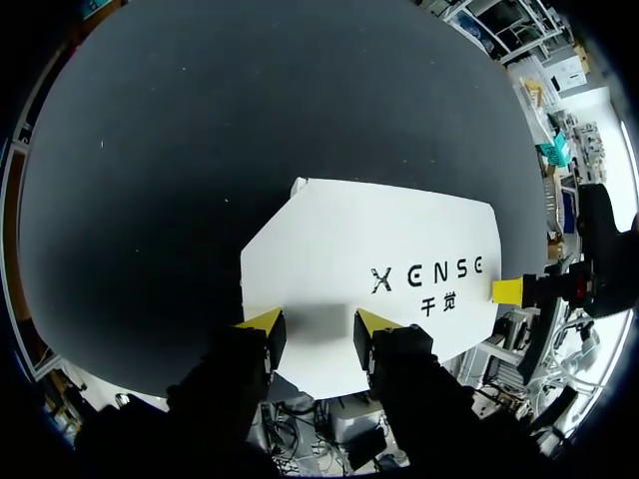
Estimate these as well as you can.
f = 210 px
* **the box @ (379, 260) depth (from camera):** 131 mm
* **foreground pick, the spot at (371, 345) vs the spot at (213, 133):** the spot at (371, 345)
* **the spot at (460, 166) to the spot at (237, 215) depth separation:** 61 mm
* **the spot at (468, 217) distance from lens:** 160 mm
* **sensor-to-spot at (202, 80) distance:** 130 mm
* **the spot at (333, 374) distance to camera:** 119 mm
